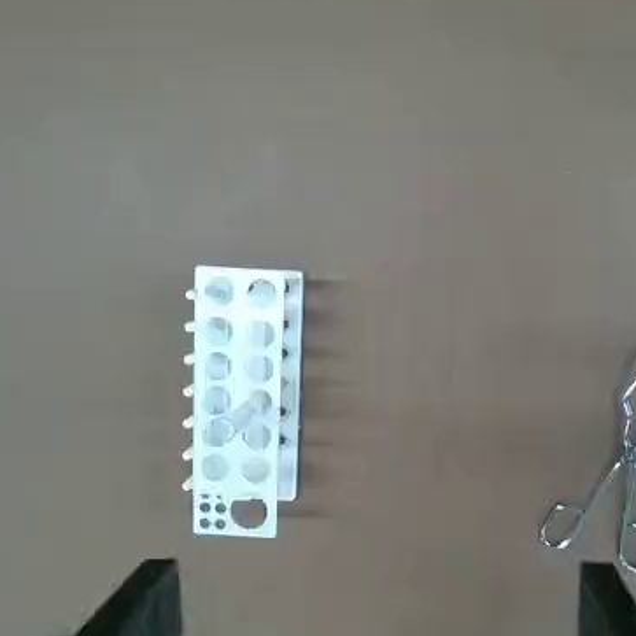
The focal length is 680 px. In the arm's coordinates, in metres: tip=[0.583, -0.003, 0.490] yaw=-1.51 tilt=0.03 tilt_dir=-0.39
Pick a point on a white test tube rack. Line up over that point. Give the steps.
White test tube rack: at (246, 403)
Going straight down, the gripper lands at: (412, 355)
Offset right in the image ≈ -0.134 m
Offset up in the image ≈ -0.029 m
Image right, in the arm's axes = (cos(yaw), sin(yaw)) = (cos(-1.51), sin(-1.51)) = (0.061, -0.998)
Image up, in the arm's axes = (-sin(yaw), cos(yaw)) = (0.998, 0.061)
Move = offset right * image right + offset up * image up = -0.134 * (0.061, -0.998) + (-0.029) * (0.998, 0.061) = (-0.037, 0.132) m
Target = tip + move = (0.583, -0.003) + (-0.037, 0.132) = (0.546, 0.129) m
Length of the move = sqrt((-0.037)^2 + 0.132^2) = 0.137 m
Lined up to begin with (within 0.02 m)? 0.137 >= 0.02, so no
